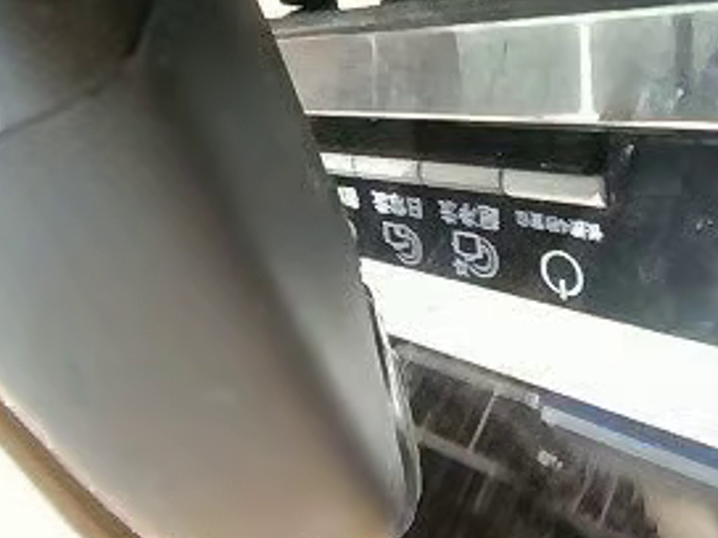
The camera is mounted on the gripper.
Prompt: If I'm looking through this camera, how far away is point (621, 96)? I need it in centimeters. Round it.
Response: approx. 12 cm

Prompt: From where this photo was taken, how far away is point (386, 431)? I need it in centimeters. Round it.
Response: approx. 11 cm

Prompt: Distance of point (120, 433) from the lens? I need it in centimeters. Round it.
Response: approx. 9 cm

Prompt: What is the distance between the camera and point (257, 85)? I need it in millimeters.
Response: approx. 74 mm

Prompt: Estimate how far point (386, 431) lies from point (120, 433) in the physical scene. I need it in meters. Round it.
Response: approx. 0.04 m

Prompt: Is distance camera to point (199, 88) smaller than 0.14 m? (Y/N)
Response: Y

